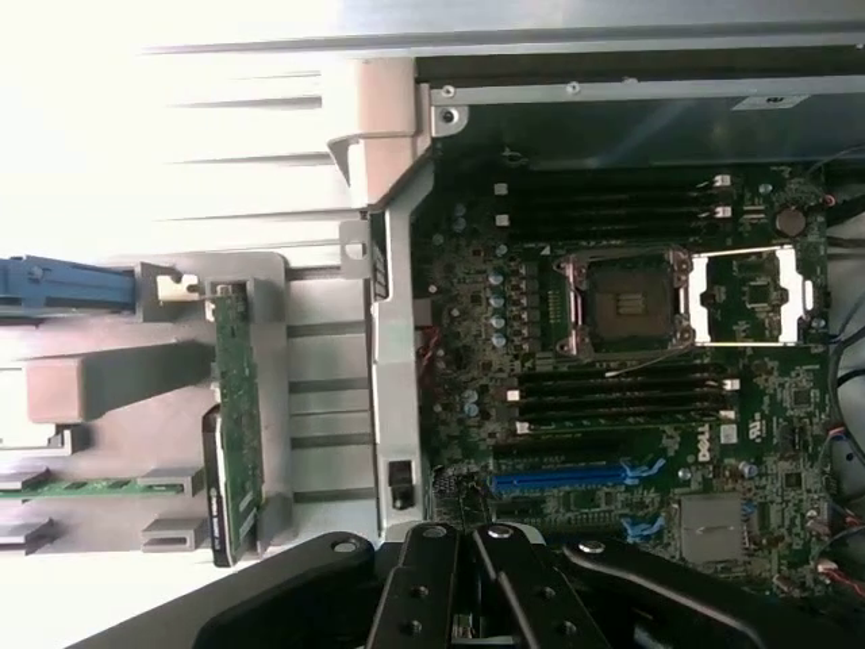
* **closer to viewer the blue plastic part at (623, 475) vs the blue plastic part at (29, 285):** The blue plastic part at (29, 285).
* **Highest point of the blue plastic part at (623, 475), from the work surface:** 2.9cm.
